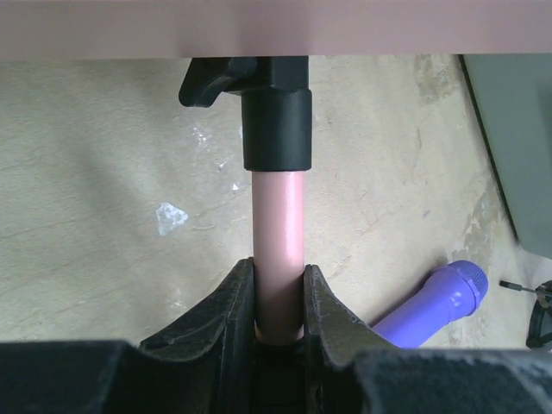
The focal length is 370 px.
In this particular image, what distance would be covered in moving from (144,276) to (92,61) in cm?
10.7

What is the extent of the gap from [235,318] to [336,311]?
0.081ft

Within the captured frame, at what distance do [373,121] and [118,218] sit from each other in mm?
190

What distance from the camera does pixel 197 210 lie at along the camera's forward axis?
21.2 cm

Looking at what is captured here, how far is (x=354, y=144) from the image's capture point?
0.272m

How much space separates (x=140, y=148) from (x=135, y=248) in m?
0.051

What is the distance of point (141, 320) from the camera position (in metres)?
0.203

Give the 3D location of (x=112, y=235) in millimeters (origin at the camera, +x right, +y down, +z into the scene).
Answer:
(-80, 14, 189)

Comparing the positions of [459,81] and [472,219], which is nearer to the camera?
[459,81]

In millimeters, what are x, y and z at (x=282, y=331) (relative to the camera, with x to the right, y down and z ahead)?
(1, 27, 80)

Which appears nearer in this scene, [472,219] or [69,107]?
[69,107]

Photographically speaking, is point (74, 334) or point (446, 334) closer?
point (74, 334)

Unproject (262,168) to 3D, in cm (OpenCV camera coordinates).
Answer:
(-0.4, -1.3, 12.4)

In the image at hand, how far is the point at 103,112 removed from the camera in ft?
0.589

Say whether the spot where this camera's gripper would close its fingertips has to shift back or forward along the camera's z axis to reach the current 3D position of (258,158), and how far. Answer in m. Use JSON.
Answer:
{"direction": "back", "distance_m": 0.024}

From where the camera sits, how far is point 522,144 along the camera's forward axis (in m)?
0.336

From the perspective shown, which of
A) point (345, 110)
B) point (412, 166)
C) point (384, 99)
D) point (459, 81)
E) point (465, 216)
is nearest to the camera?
point (345, 110)

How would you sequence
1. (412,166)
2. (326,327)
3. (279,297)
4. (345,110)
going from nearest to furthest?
1. (326,327)
2. (279,297)
3. (345,110)
4. (412,166)

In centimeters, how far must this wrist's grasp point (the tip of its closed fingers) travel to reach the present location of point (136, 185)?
9.3

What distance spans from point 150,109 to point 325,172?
0.403 feet

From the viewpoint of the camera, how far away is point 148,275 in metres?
0.202

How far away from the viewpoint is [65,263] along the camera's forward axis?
7.07 inches

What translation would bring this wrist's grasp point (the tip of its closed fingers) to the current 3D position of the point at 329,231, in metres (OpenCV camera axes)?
(0.037, -0.007, 0.122)

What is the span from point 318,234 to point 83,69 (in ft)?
0.556

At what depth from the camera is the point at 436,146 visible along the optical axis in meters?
0.330

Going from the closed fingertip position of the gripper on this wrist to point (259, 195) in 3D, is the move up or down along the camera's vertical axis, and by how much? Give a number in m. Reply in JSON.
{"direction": "up", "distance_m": 0.029}

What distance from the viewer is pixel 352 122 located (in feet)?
0.880
